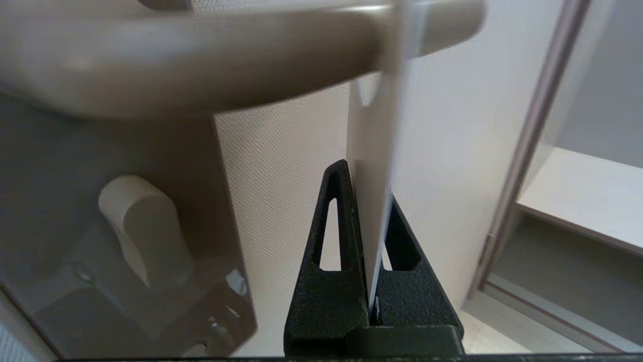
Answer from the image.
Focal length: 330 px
[INFO] distance from camera to pixel [581, 329]: 38.0 inches
[INFO] pixel [522, 44] depth estimate: 22.1 inches
[INFO] pixel [539, 209] vs pixel [30, 343] nearer: pixel [30, 343]
[INFO] pixel [512, 251] minus pixel [204, 274] depth: 39.9 inches
[INFO] depth of pixel [477, 291]: 45.4 inches
[INFO] pixel [477, 291] to pixel [539, 209] straight line: 15.0 inches
